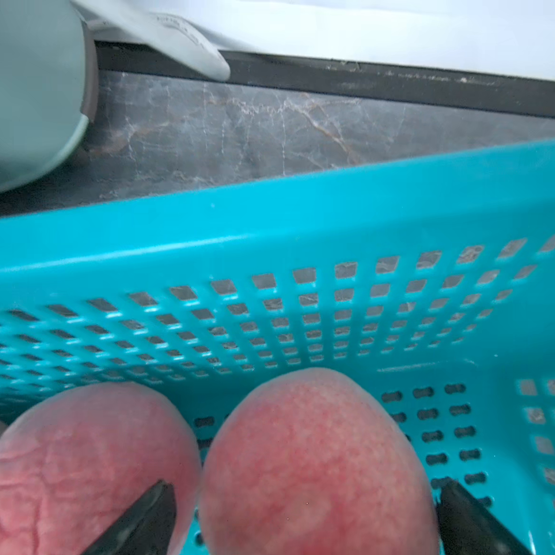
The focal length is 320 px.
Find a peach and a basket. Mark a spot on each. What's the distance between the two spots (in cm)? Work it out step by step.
Peach: at (317, 494), depth ≈ 7.5 cm
Basket: at (535, 289), depth ≈ 10.1 cm
Gap across the image ≈ 8.3 cm
Depth gap = 10.1 − 7.5 = 2.6 cm
Distance = √(gap across the image² + depth gap²) = √(8.3² + 2.6²) = 8.7 cm
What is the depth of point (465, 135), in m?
0.192
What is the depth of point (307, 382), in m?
0.098
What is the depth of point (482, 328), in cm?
12.8
